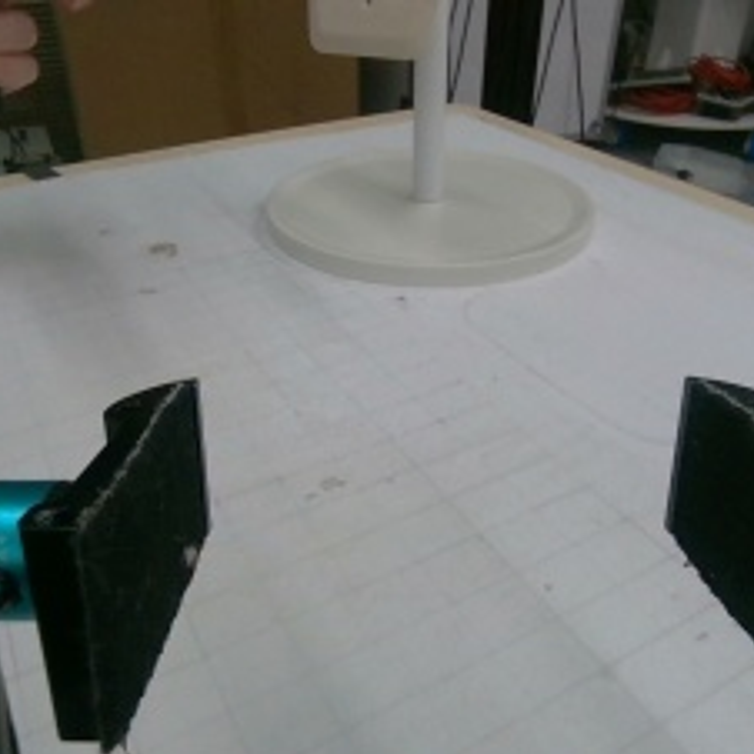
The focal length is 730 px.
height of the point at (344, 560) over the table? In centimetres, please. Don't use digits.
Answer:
zero centimetres
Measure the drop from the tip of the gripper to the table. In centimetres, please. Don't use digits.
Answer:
eleven centimetres
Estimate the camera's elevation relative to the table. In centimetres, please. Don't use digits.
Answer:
eighteen centimetres
